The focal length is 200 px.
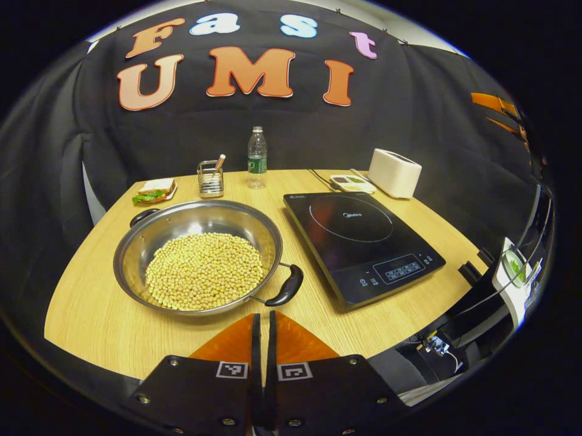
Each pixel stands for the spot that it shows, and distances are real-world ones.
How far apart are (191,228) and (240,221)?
10.5cm

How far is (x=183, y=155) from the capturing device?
74.3 centimetres

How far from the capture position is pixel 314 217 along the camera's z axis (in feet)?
1.333

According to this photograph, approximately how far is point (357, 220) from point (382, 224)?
6.1cm

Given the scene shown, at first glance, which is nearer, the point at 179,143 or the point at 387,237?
the point at 387,237

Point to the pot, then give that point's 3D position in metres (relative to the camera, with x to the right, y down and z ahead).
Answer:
[197, 257], at (-0.164, 0.081, 0.308)

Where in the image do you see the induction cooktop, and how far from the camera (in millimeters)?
(359, 242), 345 millimeters

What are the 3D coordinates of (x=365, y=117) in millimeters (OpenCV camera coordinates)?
(353, -506, 721)

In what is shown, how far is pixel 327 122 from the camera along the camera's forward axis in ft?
2.454

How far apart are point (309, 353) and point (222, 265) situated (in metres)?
0.250

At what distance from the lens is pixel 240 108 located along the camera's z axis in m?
0.671

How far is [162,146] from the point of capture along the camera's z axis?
2.238 ft

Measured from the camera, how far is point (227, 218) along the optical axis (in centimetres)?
37.3

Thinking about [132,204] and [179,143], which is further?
[179,143]

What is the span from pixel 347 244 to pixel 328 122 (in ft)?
2.207

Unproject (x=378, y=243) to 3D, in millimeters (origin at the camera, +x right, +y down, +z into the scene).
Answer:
(172, 53, 348)

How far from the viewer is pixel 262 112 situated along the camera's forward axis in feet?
2.291

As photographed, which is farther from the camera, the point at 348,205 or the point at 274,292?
the point at 348,205

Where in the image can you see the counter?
(93,315)

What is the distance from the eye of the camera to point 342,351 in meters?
0.201
